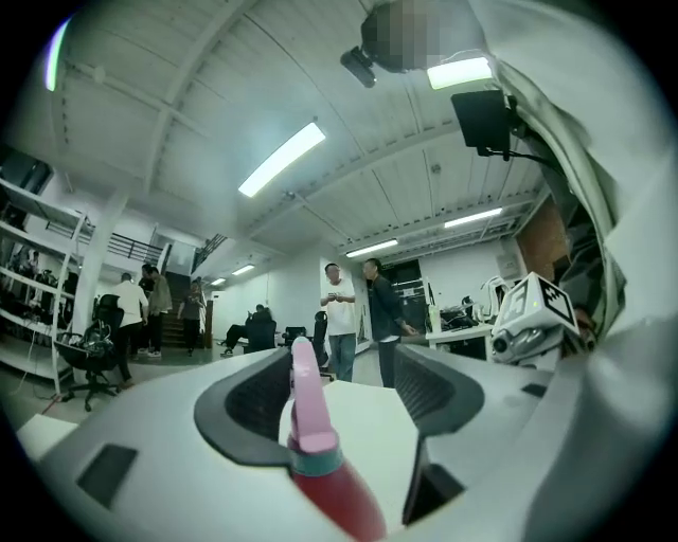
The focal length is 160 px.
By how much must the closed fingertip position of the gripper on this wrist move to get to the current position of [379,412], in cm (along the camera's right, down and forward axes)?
(9.7, 34.2, 23.2)

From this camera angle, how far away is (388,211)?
277.2 cm

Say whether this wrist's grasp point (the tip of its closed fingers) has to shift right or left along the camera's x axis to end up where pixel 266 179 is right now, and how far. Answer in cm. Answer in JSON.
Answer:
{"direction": "left", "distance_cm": 85.8}

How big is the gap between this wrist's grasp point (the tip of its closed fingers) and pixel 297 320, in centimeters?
346.5

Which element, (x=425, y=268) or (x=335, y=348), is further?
(x=425, y=268)

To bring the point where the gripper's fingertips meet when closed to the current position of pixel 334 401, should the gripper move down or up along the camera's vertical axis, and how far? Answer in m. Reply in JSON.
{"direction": "down", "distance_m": 0.371}

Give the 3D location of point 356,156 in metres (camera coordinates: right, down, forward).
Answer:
(0.190, -1.396, 1.749)

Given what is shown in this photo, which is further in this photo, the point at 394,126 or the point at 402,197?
the point at 402,197

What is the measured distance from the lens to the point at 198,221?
2.415 m

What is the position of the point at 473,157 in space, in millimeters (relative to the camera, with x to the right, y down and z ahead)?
(1942, -1639, 1667)

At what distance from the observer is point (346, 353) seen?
1.785 m

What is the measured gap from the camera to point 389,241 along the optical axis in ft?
11.519

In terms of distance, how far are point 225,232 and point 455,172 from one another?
14.210 feet

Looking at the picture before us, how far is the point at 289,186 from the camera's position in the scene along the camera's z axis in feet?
6.930

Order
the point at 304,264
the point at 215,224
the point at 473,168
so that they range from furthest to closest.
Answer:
the point at 304,264 > the point at 215,224 > the point at 473,168

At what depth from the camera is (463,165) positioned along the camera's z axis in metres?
1.838

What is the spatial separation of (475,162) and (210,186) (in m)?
4.001

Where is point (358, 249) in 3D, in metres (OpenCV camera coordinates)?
(0.411, -0.444, 3.733)

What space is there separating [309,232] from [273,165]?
1.769 metres

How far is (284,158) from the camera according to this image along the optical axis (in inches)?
54.95

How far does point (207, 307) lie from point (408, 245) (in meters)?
5.312

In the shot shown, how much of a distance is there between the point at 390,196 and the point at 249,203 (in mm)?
2319

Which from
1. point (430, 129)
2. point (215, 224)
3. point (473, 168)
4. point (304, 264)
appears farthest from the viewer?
point (304, 264)

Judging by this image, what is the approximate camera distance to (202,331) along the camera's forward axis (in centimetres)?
301.9

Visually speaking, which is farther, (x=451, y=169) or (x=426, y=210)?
(x=426, y=210)

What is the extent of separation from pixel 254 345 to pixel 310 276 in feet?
5.728

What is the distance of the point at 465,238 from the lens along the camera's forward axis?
3741mm
